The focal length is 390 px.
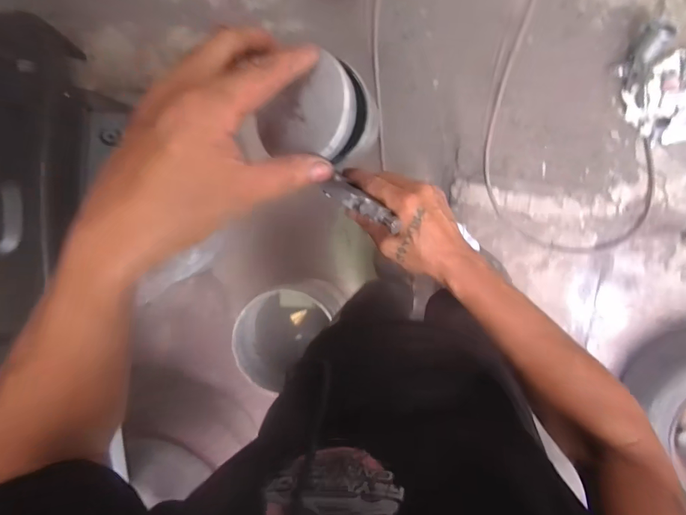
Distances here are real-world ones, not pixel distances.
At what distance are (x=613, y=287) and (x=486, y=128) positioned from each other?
673mm

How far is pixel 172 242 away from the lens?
242 millimetres

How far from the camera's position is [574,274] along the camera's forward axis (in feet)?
3.96

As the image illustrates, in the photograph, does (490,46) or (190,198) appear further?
(490,46)

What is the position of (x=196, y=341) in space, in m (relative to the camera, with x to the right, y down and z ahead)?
(-0.519, 0.303, 1.486)

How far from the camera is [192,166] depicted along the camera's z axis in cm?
22.4

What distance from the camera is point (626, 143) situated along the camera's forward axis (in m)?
1.15

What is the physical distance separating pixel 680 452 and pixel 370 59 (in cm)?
165.5

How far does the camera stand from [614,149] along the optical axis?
117.8cm

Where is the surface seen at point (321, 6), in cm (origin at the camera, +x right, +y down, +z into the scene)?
(-6.6, -85.8, 135.8)

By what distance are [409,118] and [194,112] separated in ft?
4.13

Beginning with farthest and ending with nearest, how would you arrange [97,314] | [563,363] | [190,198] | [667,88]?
[667,88], [563,363], [97,314], [190,198]

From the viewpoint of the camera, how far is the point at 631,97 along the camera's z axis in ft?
3.65

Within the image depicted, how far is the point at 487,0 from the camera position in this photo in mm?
1178

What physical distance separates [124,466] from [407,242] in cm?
83.4

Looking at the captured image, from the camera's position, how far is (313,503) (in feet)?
0.76

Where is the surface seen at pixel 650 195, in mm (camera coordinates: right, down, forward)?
(983, -197, 1147)

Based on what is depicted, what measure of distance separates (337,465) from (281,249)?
1.26 m

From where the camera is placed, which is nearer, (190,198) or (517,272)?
(190,198)

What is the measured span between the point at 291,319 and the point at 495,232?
0.71 metres

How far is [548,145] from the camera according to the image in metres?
1.20

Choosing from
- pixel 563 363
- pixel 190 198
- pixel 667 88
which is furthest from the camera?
pixel 667 88

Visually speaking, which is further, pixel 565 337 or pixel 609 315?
pixel 609 315
